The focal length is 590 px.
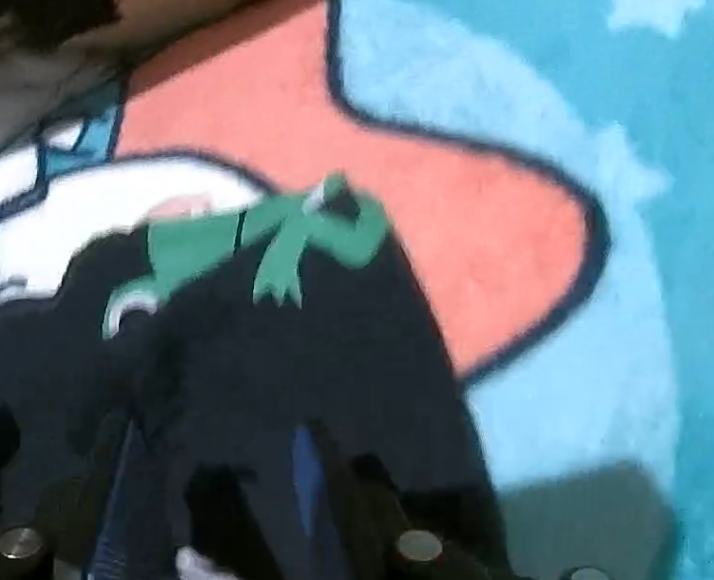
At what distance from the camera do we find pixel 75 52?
301 millimetres

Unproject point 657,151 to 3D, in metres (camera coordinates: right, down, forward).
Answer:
(0.125, -0.053, 0.212)

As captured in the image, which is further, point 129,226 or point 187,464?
point 129,226

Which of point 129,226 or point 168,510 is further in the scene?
point 129,226

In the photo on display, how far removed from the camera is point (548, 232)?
0.215m

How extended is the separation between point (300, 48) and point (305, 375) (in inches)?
6.85

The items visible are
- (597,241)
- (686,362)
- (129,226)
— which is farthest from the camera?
(129,226)

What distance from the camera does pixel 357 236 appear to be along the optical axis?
20.1 centimetres

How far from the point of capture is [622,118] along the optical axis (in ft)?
0.724

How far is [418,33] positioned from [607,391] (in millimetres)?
181

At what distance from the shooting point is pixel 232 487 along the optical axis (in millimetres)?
183

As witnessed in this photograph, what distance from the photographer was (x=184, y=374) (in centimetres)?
20.2

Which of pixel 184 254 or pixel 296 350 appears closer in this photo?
pixel 296 350

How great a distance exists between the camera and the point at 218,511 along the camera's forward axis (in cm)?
18.1

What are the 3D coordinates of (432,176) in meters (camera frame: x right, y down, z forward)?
(0.032, -0.046, 0.237)

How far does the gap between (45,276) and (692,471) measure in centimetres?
30.7

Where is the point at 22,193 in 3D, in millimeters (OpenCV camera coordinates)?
(-198, -59, 307)

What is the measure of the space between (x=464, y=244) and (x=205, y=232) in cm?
10.3

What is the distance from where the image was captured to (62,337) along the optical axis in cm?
22.9

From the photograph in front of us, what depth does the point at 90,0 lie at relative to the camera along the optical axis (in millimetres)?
250

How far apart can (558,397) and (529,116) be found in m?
0.115

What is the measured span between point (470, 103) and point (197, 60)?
0.155 meters

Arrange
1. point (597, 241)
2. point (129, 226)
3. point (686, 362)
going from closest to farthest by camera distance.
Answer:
point (686, 362)
point (597, 241)
point (129, 226)
